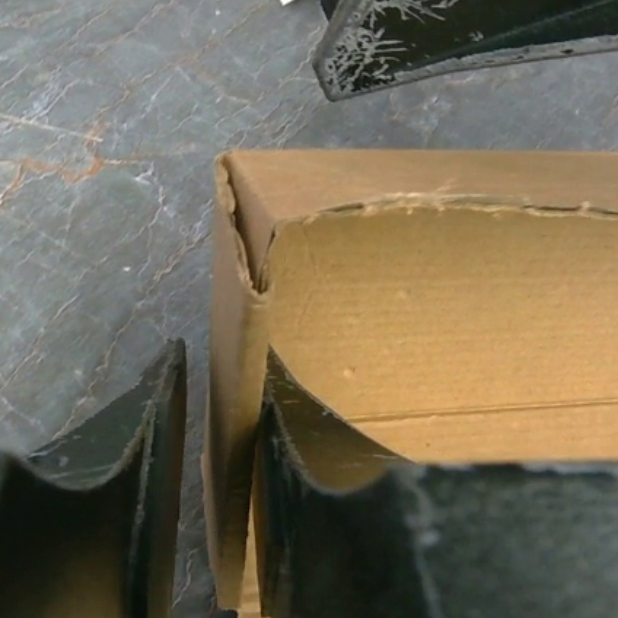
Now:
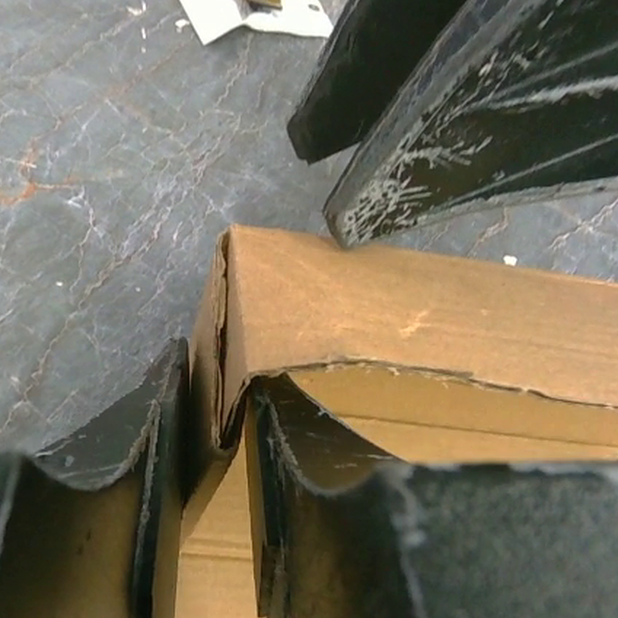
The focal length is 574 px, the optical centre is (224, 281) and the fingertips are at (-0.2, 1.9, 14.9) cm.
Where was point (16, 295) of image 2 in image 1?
[81, 280]
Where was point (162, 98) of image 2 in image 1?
[238, 64]
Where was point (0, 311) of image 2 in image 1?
[64, 297]
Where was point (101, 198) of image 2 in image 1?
[171, 175]
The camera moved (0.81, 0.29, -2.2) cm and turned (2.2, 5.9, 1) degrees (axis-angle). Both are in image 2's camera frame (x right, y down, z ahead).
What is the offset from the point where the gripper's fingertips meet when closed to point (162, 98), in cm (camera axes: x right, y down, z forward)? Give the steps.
Same point in image 1: (238, 64)
Lens distortion: small
With the camera's turn undone = (238, 64) rotated by (-2.2, -5.9, -1) degrees = (175, 89)
Parallax in x = 175 - 162 = 13 px
Pixels from centre = 175 - 224 = -49 px
Depth = (focal length · move right - pixels from centre · move ahead) / parallax = (574 · 0.81 - (-49) · (-2.2)) / 13 = (464.94 - 107.8) / 13 = 357.14 / 13 = 27.5 cm
Right of the camera = (x - centre x) · depth / focal length = (162 - 224) · 27.5 / 574 = -3.0 cm
Down from the camera = (y - centre y) · depth / focal length = (98 - 281) · 27.5 / 574 = -8.8 cm
From the fingertips = (right, down, depth) - fingertips = (-3.0, -8.8, 27.5) - (-0.2, 1.9, 14.9) = (-2.8, -10.7, 12.6) cm
Would closing now pinch that exact spot? no
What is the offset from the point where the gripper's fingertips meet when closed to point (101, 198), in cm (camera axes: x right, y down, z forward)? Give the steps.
Same point in image 1: (171, 175)
Lens distortion: small
With the camera's turn undone = (171, 175) rotated by (-2.2, -5.9, -1) degrees = (109, 198)
Parallax in x = 109 - 101 = 8 px, too small to triangulate
Estimated depth ≈ 23.6 cm
Right of the camera = (x - centre x) · depth / focal length = (101 - 224) · 23.6 / 574 = -5.1 cm
Down from the camera = (y - centre y) · depth / focal length = (198 - 281) · 23.6 / 574 = -3.4 cm
From the fingertips = (right, down, depth) - fingertips = (-5.1, -3.4, 23.6) - (-0.2, 1.9, 14.9) = (-4.9, -5.3, 8.7) cm
Would closing now pinch that exact spot? no
